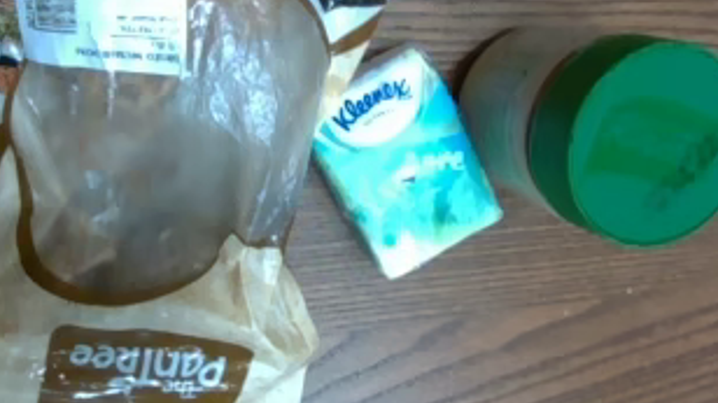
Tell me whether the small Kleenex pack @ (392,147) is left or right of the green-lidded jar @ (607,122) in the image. left
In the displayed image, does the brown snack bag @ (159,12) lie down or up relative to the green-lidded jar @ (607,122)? up
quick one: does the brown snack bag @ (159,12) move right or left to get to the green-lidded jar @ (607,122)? right
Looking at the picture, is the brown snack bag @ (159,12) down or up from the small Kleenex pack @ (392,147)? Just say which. up
